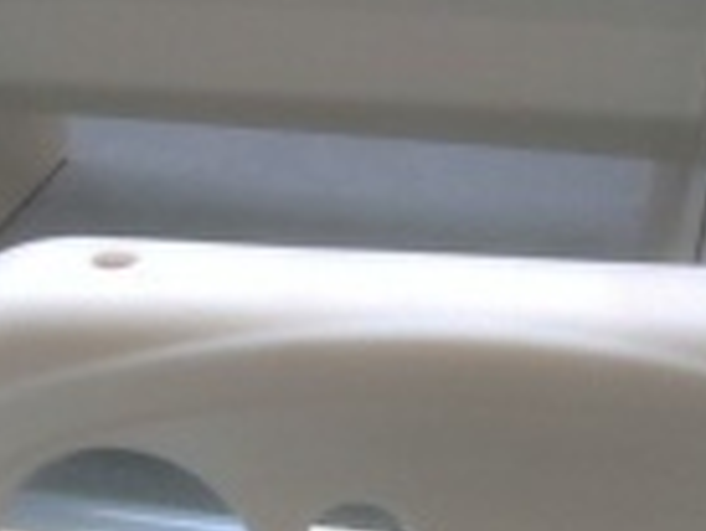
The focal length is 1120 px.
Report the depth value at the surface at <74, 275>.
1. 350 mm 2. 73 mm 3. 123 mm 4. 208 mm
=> 2
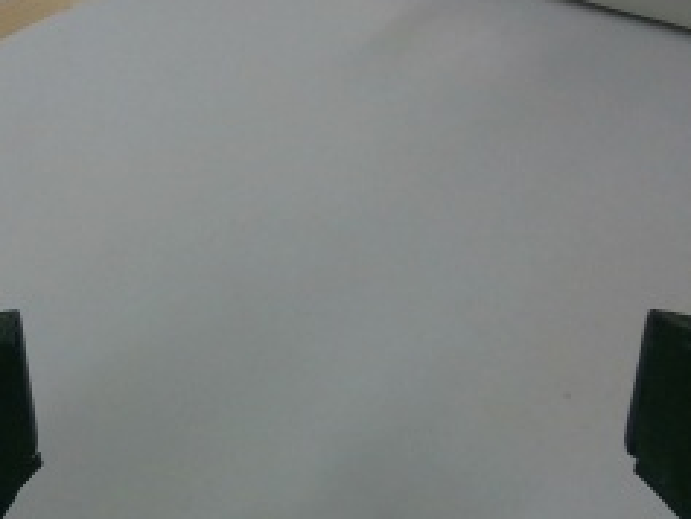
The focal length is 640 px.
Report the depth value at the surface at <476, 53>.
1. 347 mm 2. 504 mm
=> 1
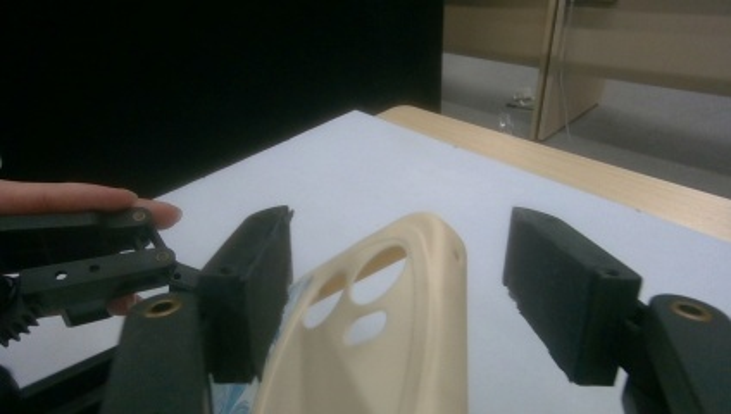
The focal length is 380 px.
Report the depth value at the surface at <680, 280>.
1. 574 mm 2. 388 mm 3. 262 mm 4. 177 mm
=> 3
